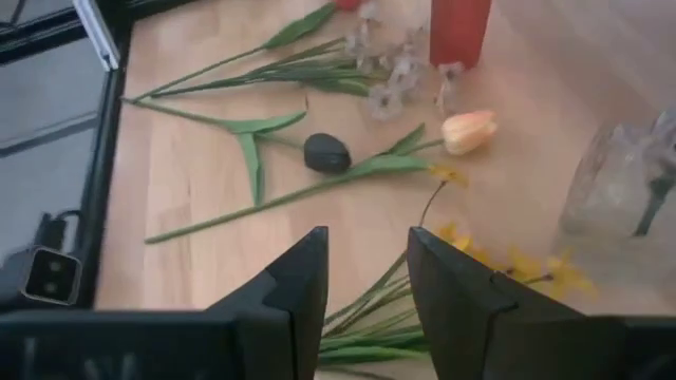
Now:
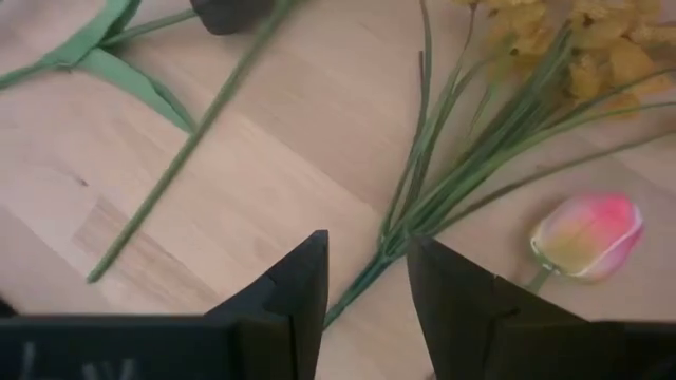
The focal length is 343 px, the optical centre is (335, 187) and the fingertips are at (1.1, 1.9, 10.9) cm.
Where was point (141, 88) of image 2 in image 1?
[252, 164]
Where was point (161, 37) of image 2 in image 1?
[282, 148]
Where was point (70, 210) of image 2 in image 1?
[171, 199]
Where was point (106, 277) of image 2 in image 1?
[154, 246]
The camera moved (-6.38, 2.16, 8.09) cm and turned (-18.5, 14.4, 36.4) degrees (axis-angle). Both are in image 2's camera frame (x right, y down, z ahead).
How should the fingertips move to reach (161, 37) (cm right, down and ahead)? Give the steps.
In image 1: (282, 148)
Lens distortion: small
Without the rotation = (282, 148) rotated by (18.5, -14.4, -36.4) degrees = (132, 104)
Disparity in y = 104 - 37 = 67 px
Pixels from centre = 104 - 187 = -83 px
Depth = (focal length * move down - pixels from centre * move ahead) / disparity = (343 * 2.16 - (-83) * 8.09) / 67 = (740.88 - (-671.47)) / 67 = 1412.35 / 67 = 21.1 cm
Right of the camera: about -10.9 cm
Down from the camera: about -9.3 cm
Offset = (right, down, depth) - fingertips = (-10.9, -9.3, 21.1) - (1.1, 1.9, 10.9) = (-12.0, -11.2, 10.2) cm
Is that point where the fingertips would close? no
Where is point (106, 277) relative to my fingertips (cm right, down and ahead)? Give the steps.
In image 1: (154, 246)
Lens distortion: small
Without the rotation = (154, 246) rotated by (18.5, -14.4, -36.4) degrees = (94, 276)
Disparity in x = 94 - 106 = -12 px
Pixels from centre = 94 - 335 = -241 px
Depth = (focal length * move right - pixels from centre * move ahead) / disparity = (343 * (-6.38) - (-241) * 8.09) / (-12) = (-2188.34 - (-1949.69)) / (-12) = -238.65 / (-12) = 19.9 cm
Right of the camera: about -13.5 cm
Down from the camera: about 5.3 cm
Offset = (right, down, depth) - fingertips = (-13.5, 5.3, 19.9) - (1.1, 1.9, 10.9) = (-14.6, 3.4, 9.0) cm
Is that point where the fingertips would close? no
